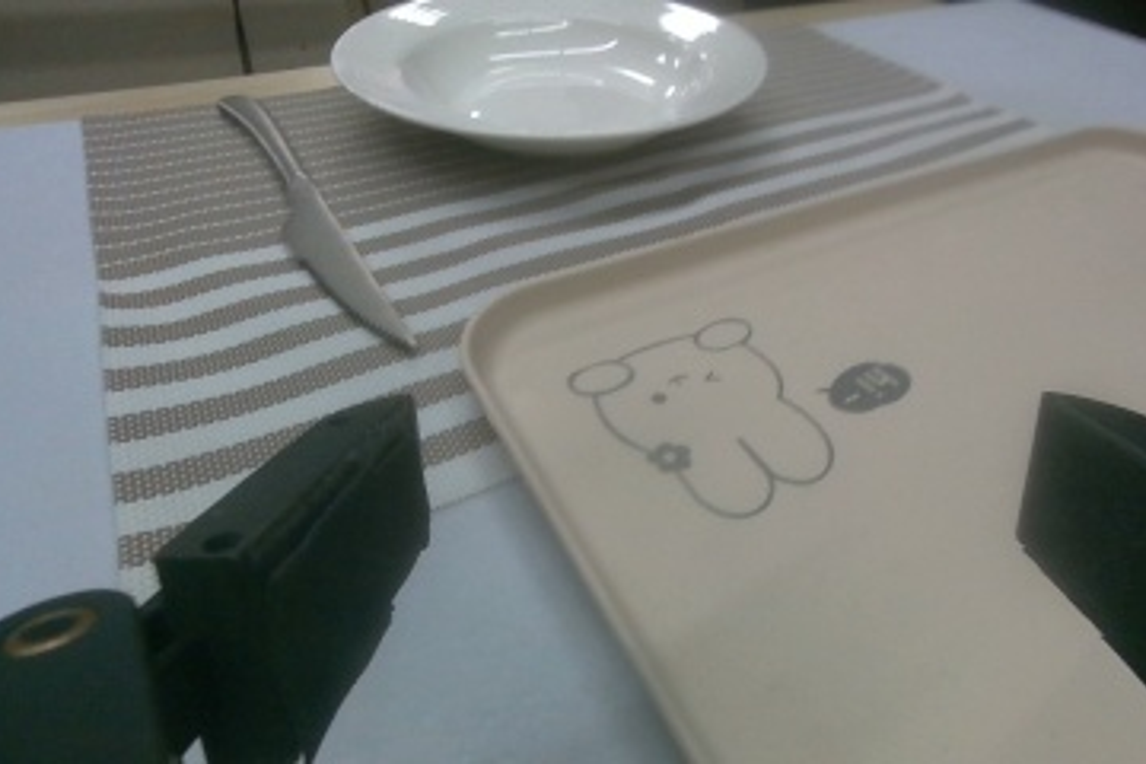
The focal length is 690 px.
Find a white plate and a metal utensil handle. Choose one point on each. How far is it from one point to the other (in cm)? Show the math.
White plate: at (536, 74), depth ≈ 38.2 cm
Metal utensil handle: at (240, 106), depth ≈ 34.0 cm
Gap across the image ≈ 14.4 cm
Depth gap = 38.2 - 34.0 = 4.2 cm
Straight-line distance = √(gap across the image² + depth gap²) = √(14.4² + 4.2²) = 15.0 cm
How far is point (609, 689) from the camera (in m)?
0.15
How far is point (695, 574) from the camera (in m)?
0.17
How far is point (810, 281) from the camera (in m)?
0.26
